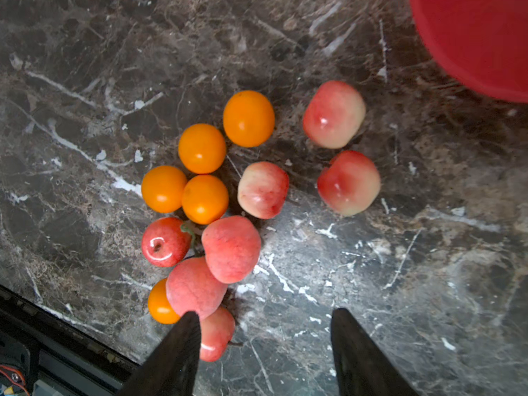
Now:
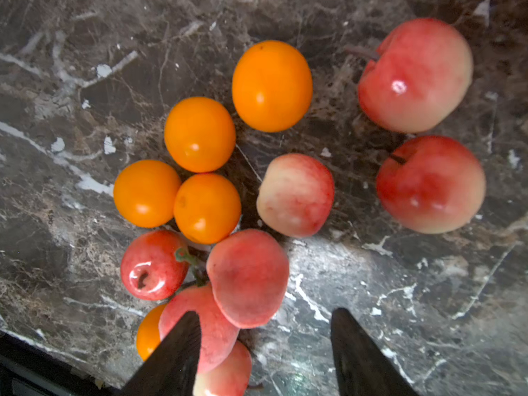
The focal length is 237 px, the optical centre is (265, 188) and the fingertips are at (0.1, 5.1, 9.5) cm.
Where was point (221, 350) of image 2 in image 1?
[209, 302]
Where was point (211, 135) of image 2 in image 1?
[210, 149]
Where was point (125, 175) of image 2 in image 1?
[149, 175]
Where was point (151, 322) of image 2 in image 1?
[160, 286]
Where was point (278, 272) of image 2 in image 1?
[251, 241]
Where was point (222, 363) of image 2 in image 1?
[210, 315]
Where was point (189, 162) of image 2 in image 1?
[194, 166]
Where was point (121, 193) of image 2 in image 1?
[146, 187]
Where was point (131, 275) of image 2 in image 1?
[149, 244]
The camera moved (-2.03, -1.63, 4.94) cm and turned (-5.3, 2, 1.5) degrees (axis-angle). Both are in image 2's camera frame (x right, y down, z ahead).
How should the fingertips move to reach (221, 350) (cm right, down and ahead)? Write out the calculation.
Same point in image 1: (209, 302)
Lens distortion: small
Corrected for the turn = (209, 302) rotated by (5.3, -2, -1.5) degrees = (205, 278)
Shift in y = 278 - 350 = -72 px
Pixels from centre = 278 - 188 = 90 px
Depth = (focal length · move down - pixels from centre · move ahead) / shift = (237 · (-1.63) - 90 · 4.94) / (-72) = (-386.31 - 444.6) / (-72) = -830.91 / (-72) = 11.5 cm
Right of the camera ≈ -2.2 cm
Down from the camera ≈ 7.4 cm
Offset = (right, down, depth) - fingertips = (-2.2, 7.4, 11.5) - (0.1, 5.1, 9.5) = (-2.3, 2.3, 2.0) cm
Would closing now pinch that exact spot? no
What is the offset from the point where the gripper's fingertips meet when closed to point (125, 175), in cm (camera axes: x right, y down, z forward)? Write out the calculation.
Same point in image 1: (149, 175)
Lens distortion: small
Corrected for the turn = (149, 175) rotated by (5.3, -2, -1.5) degrees = (137, 156)
Shift in y = 156 - 175 = -19 px
Pixels from centre = 156 - 188 = -32 px
Depth = (focal length · move down - pixels from centre · move ahead) / shift = (237 · (-1.63) - (-32) · 4.94) / (-19) = (-386.31 - (-158.08)) / (-19) = -228.23 / (-19) = 12.0 cm
Right of the camera = (x - centre x) · depth / focal length = (125 - 265) · 12.0 / 237 = -7.1 cm
Down from the camera = (y - centre y) · depth / focal length = (175 - 188) · 12.0 / 237 = -0.7 cm
Offset = (right, down, depth) - fingertips = (-7.1, -0.7, 12.0) - (0.1, 5.1, 9.5) = (-7.2, -5.8, 2.5) cm
Would closing now pinch that exact spot? no
